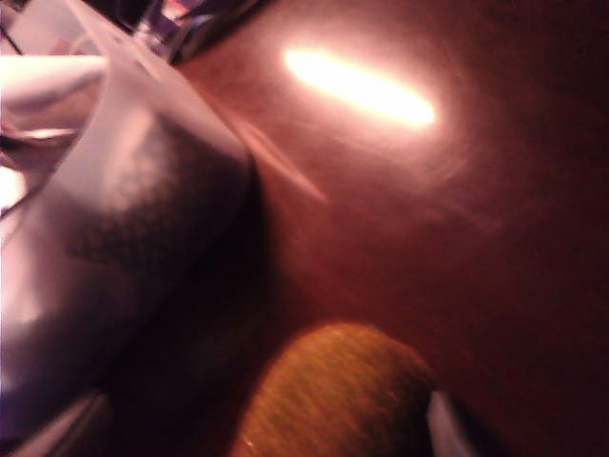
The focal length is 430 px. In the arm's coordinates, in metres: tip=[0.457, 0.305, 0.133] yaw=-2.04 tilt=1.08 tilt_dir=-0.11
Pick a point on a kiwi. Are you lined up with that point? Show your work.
Kiwi: pixel (333, 390)
Where the gripper would land, going straight down: (325, 400)
Gap right in the image ~ 0.002 m
Gap up in the image ~ 0.003 m
Image right, in the arm's axes = (cos(yaw), sin(yaw)) = (cos(-2.04), sin(-2.04)) = (-0.452, -0.892)
Image up, in the arm's axes = (-sin(yaw), cos(yaw)) = (0.892, -0.452)
Move = gap right * image right + gap up * image up = 0.002 * (-0.452, -0.892) + 0.003 * (0.892, -0.452) = (0.002, -0.003) m
Goal = tip + move = (0.457, 0.305) + (0.002, -0.003) = (0.459, 0.302) m
Distance to move = sqrt(0.002**2 + (-0.003)**2) = 0.004 m
Lined up (within 0.02 m)? 0.004 < 0.02, so yes
